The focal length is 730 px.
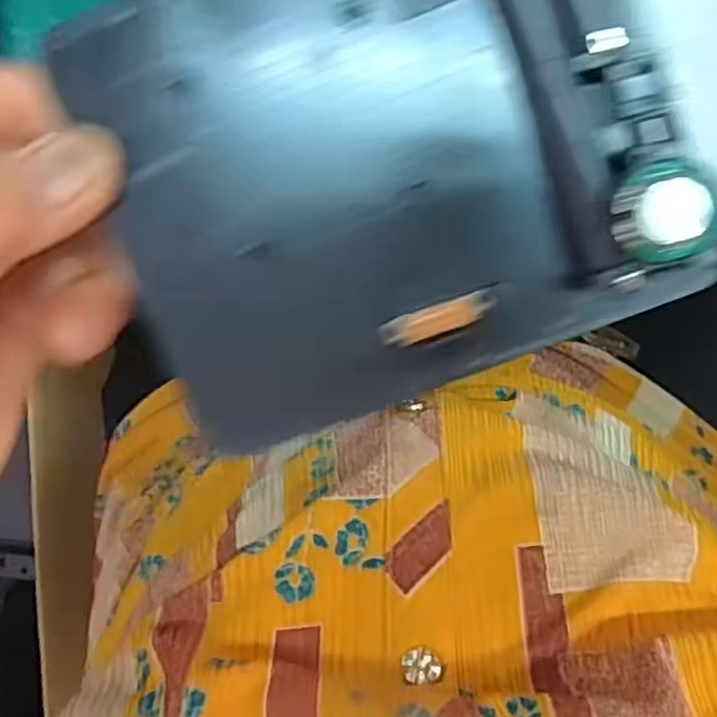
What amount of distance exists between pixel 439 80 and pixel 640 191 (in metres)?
0.054

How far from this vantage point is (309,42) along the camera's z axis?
16.8cm

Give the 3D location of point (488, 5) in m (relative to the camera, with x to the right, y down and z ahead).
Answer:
(0.029, -0.079, 0.157)

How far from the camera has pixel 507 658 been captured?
0.769 feet

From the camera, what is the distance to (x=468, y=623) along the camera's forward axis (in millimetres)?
243

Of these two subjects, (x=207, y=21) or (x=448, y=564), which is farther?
(x=448, y=564)

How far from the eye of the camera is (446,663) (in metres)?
0.235

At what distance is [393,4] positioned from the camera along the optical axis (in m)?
0.162

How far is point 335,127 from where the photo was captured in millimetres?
173

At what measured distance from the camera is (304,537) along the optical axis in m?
0.259

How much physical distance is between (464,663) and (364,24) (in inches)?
7.51

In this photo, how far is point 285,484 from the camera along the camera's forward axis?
295mm

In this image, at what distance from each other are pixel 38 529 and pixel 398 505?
0.353 meters

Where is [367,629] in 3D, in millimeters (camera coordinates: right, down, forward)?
(3, 88, 243)

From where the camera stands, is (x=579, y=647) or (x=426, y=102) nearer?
(x=426, y=102)

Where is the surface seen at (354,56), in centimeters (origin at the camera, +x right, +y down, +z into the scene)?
(-0.1, -7.1, 16.8)

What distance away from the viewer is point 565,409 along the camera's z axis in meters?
0.352

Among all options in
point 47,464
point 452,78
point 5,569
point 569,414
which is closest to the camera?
point 452,78

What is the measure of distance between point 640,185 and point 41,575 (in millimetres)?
503

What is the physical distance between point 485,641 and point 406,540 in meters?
0.041

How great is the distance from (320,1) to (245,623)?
0.632 feet

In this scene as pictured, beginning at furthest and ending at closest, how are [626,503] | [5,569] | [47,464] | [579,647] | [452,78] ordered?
[5,569] → [47,464] → [626,503] → [579,647] → [452,78]
